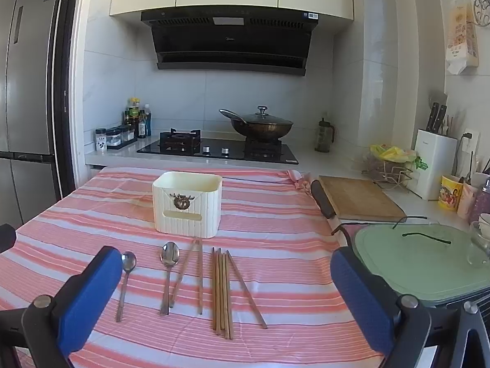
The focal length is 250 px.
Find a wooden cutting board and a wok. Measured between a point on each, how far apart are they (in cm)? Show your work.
Wooden cutting board: at (354, 198), depth ≈ 67.2 cm
Wok: at (267, 127), depth ≈ 113.2 cm
Gap in the image plane ≈ 33.6 cm
Depth gap = 113.2 − 67.2 = 46.0 cm
Distance = √(gap in the image plane² + depth gap²) = √(33.6² + 46.0²) = 57.0 cm
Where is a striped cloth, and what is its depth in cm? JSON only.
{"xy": [148, 367], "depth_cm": 25.1}
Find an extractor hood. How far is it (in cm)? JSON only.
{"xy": [244, 38], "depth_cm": 122.1}
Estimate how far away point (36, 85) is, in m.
0.944
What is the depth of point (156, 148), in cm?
123.1
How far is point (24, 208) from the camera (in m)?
1.175
